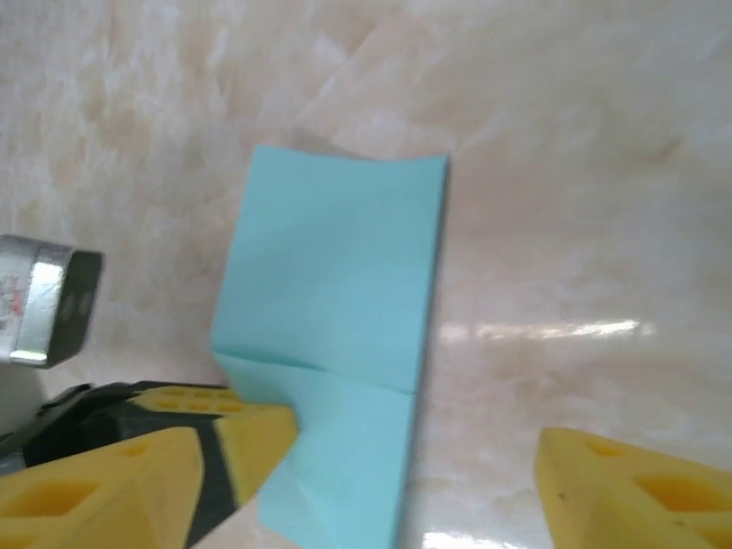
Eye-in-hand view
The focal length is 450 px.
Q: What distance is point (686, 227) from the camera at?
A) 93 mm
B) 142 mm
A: B
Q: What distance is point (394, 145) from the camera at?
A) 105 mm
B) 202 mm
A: B
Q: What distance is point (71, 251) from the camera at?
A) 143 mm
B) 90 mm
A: A
